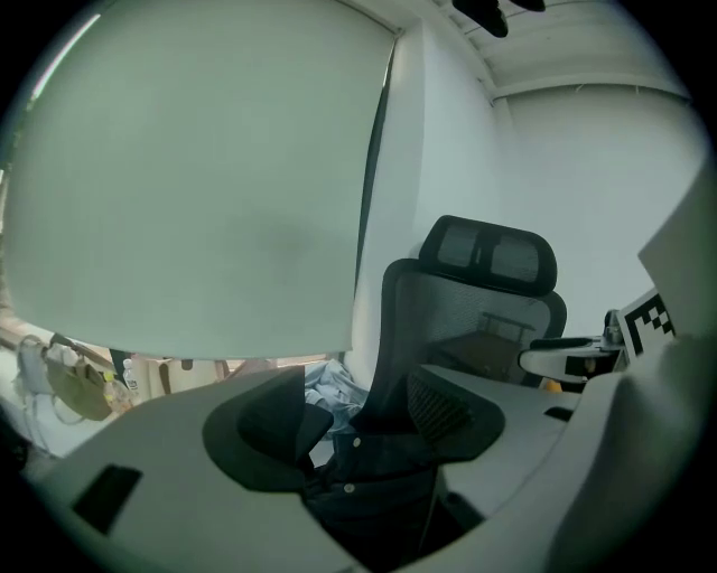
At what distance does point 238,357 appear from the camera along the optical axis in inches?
17.97

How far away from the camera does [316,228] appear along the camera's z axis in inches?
21.55

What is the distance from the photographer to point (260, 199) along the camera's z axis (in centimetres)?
43.6

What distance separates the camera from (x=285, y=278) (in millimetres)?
519

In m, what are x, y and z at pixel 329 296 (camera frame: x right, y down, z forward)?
(-0.103, 0.040, 0.610)

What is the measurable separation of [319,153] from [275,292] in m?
0.500

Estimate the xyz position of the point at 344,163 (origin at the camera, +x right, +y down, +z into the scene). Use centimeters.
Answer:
(-5.1, -45.3, 55.2)

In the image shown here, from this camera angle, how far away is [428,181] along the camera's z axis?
475mm

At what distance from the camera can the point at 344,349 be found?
659 millimetres

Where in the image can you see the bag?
(370,476)

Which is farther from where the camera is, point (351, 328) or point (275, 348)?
point (351, 328)

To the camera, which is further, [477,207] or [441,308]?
[477,207]

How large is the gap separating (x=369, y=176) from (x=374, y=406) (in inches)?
32.34

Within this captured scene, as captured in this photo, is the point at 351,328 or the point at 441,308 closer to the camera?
the point at 441,308

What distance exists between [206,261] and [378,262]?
21.56 inches

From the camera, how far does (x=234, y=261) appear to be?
1.411 feet

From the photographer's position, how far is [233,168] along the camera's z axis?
1.214ft

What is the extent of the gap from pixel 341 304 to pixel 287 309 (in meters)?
0.199
